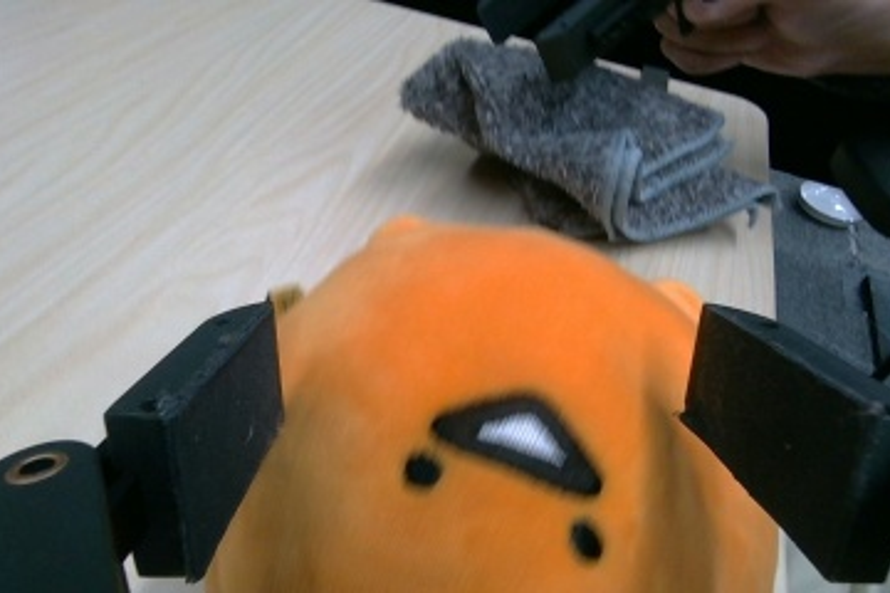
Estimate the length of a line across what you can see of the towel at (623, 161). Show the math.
True size ≈ 19.4 cm
Endpoints: (401, 96), (759, 202)
Apparent size = √((759 - 401)² + (202 - 96)²) = 373 px
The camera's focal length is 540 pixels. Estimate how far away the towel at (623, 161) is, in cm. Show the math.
Distance from the camera = focal length · true size / apparent size = 540 · 19.4 / 373 = 28.1 cm
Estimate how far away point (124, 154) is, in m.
0.290
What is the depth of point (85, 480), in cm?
5.7
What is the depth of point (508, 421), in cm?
9.4
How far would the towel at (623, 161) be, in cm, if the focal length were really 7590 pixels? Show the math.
Distance from the camera = focal length · true size / apparent size = 7590 · 19.4 / 373 = 394.8 cm
